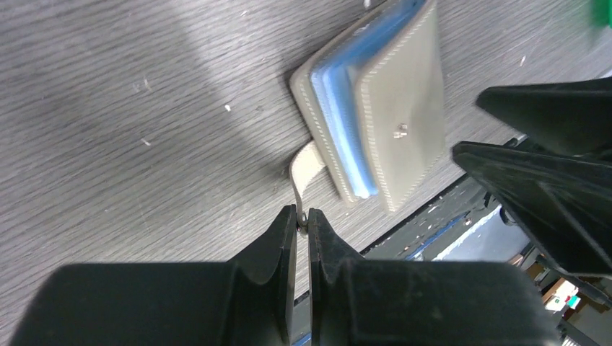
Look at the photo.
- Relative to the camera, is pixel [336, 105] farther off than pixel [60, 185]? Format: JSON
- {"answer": true}
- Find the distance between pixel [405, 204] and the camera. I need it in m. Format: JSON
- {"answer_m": 0.267}
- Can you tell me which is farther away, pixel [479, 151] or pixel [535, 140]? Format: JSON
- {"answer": "pixel [535, 140]"}
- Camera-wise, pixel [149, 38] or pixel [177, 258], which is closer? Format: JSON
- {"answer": "pixel [149, 38]"}
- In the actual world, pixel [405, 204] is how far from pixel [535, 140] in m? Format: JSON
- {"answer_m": 0.115}
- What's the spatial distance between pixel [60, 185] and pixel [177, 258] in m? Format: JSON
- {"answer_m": 0.065}
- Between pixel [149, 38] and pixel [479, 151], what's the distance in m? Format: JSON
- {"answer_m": 0.142}
